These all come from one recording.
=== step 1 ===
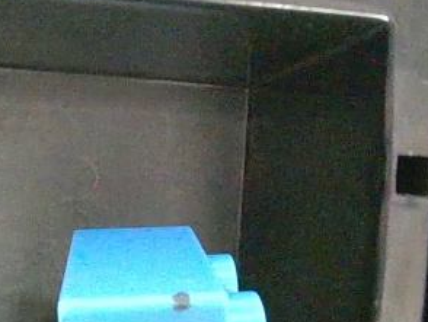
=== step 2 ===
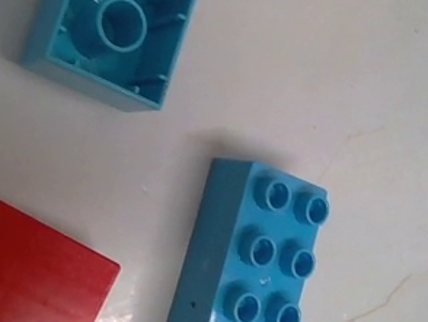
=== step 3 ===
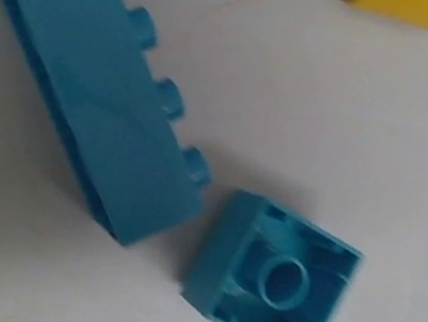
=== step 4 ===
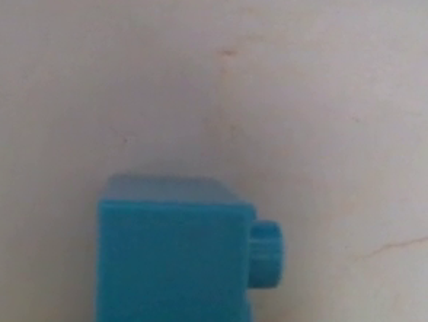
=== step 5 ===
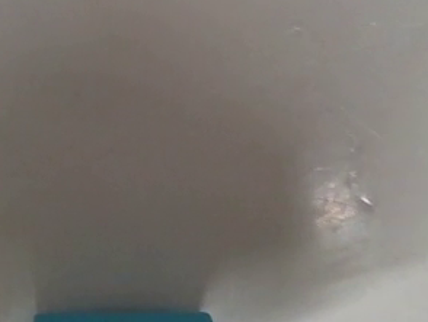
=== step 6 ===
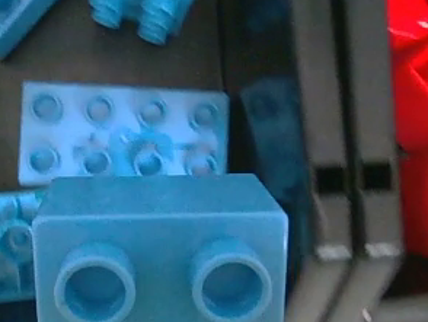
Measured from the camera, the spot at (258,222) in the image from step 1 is 15.6 cm away.
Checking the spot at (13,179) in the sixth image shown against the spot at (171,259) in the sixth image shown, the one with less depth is the spot at (171,259) in the sixth image shown.
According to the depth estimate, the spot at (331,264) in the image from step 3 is 14.9 cm from the camera.
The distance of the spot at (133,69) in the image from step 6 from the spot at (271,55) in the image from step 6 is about 6.7 cm.
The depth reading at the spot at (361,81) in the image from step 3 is 17.0 cm.
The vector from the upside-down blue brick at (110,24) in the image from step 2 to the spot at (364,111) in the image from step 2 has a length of 11.1 cm.
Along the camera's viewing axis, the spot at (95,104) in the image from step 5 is 9.4 cm out.
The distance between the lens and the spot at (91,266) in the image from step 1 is 7.8 cm.
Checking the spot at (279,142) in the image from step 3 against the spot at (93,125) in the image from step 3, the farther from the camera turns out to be the spot at (279,142) in the image from step 3.
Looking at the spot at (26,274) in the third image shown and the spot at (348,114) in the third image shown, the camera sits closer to the spot at (26,274) in the third image shown.
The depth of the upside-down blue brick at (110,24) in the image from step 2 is 13.8 cm.
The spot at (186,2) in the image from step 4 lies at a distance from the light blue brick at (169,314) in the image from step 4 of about 5.5 cm.
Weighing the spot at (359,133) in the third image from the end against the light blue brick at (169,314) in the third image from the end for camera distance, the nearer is the light blue brick at (169,314) in the third image from the end.
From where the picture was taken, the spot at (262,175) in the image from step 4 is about 10.4 cm away.
